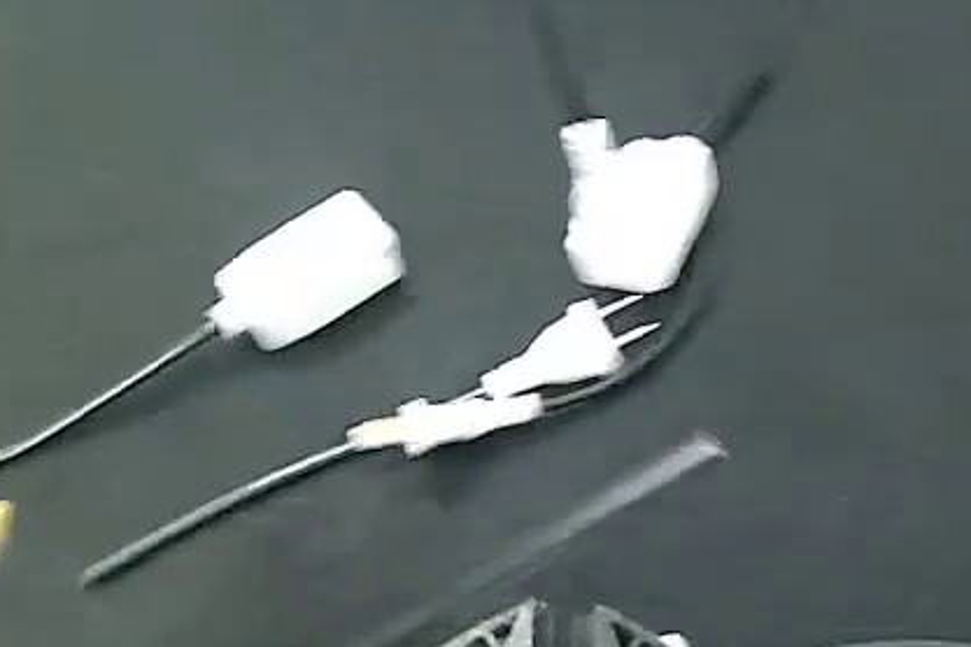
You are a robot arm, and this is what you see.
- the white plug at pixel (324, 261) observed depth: 0.327 meters
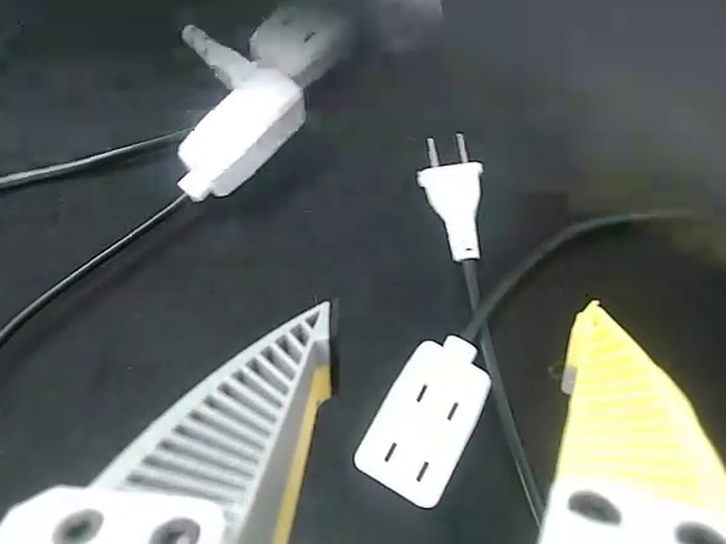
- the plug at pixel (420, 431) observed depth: 0.193 meters
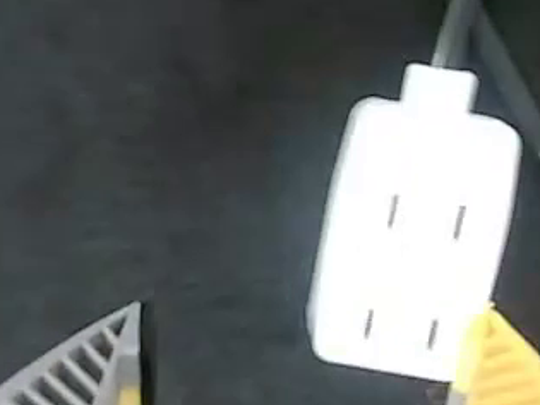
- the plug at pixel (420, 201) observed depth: 0.140 meters
